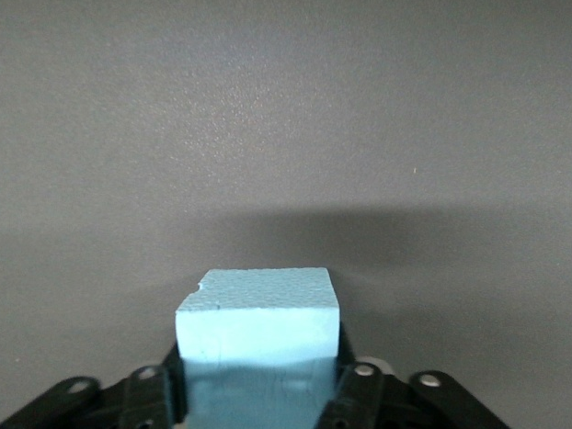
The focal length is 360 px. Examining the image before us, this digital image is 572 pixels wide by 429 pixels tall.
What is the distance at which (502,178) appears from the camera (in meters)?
0.168

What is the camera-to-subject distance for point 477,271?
0.172 m

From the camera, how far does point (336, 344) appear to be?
4.86 inches

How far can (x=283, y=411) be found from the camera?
126mm

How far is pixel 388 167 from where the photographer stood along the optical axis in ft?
0.554

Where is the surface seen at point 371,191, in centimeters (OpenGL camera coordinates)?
(4.1, 1.1, -17.0)

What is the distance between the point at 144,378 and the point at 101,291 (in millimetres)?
82

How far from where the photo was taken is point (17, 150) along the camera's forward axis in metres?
0.173

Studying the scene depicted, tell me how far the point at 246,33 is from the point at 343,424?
160 mm

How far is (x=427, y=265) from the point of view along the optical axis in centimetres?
17.2

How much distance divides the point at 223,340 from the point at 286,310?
24 mm

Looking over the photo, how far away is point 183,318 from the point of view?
0.400ft

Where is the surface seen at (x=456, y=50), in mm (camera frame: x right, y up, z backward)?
(79, 75, -164)

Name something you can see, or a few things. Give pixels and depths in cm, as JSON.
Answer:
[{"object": "plain sky-blue block", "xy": [258, 319], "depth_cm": 12.2}]

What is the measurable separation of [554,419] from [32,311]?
10.68 inches
